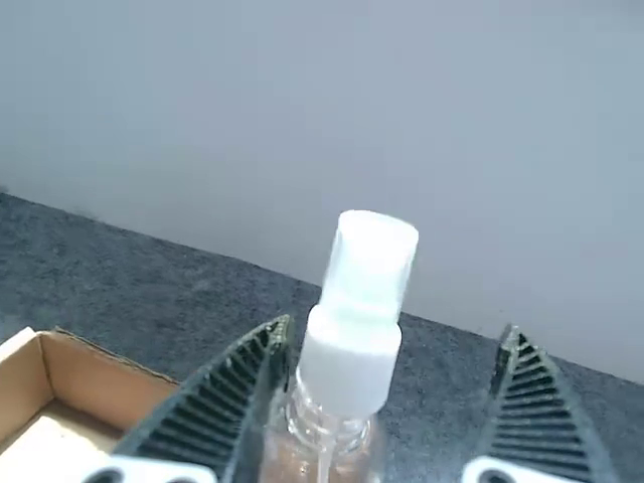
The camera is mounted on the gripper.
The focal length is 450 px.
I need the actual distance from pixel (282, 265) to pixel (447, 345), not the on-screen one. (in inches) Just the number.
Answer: 4.7
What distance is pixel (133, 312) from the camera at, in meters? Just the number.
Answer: 0.251
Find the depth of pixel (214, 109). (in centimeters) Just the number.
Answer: 25.5
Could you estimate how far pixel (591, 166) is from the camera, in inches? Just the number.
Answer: 9.5
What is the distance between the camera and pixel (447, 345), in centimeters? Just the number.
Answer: 29.3
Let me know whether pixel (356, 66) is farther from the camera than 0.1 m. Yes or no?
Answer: yes
